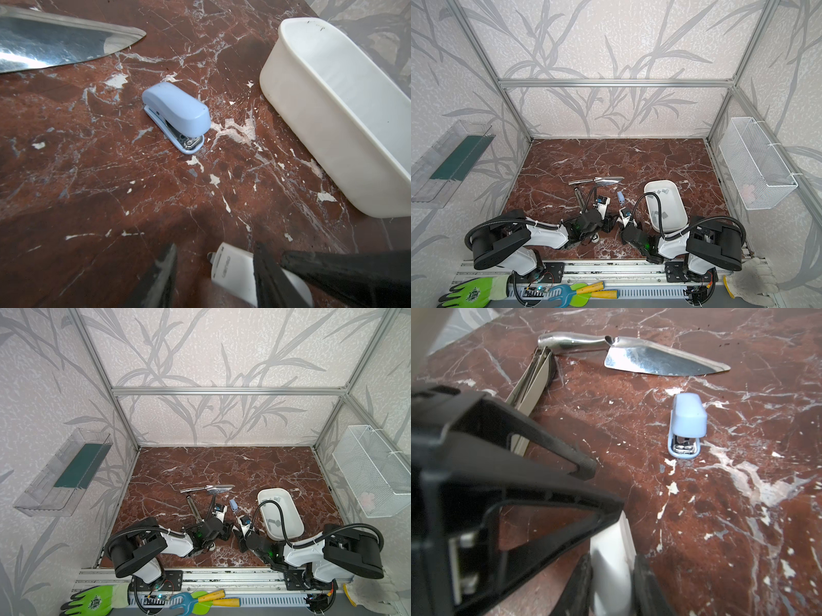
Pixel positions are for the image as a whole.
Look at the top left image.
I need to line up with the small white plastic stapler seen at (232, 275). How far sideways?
1.1 centimetres right
